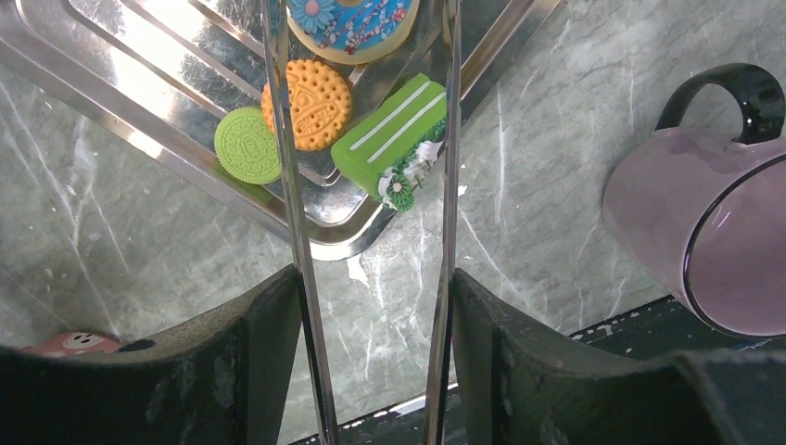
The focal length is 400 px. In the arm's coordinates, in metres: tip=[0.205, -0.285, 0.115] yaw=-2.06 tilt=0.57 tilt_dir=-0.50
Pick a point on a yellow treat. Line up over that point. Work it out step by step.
Yellow treat: pixel (320, 99)
Where the gripper would land: (381, 203)
Offset right in the picture ≈ -0.033 m
Offset up in the picture ≈ 0.060 m
Picture right, in the arm's axes = (cos(yaw), sin(yaw)) = (cos(-2.06), sin(-2.06)) = (-0.470, -0.883)
Picture up, in the arm's axes = (-sin(yaw), cos(yaw)) = (0.883, -0.470)
Move = offset right * picture right + offset up * picture up = -0.033 * (-0.470, -0.883) + 0.060 * (0.883, -0.470) = (0.068, 0.001) m
Goal = tip + move = (0.205, -0.285) + (0.068, 0.001) = (0.273, -0.284) m
Distance to move = sqrt(0.068^2 + 0.001^2) = 0.068 m
Already lined up (within 0.02 m)? 0.068 >= 0.02, so no
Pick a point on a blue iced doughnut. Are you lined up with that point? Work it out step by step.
Blue iced doughnut: pixel (353, 31)
Where the gripper would land: (381, 203)
Offset right in the picture ≈ -0.013 m
Offset up in the picture ≈ 0.092 m
Picture right, in the arm's axes = (cos(yaw), sin(yaw)) = (cos(-2.06), sin(-2.06)) = (-0.470, -0.883)
Picture up, in the arm's axes = (-sin(yaw), cos(yaw)) = (0.883, -0.470)
Move = offset right * picture right + offset up * picture up = -0.013 * (-0.470, -0.883) + 0.092 * (0.883, -0.470) = (0.087, -0.032) m
Goal = tip + move = (0.205, -0.285) + (0.087, -0.032) = (0.292, -0.317) m
Distance to move = sqrt(0.087^2 + (-0.032)^2) = 0.093 m
Lined up (within 0.02 m)? 0.093 >= 0.02, so no
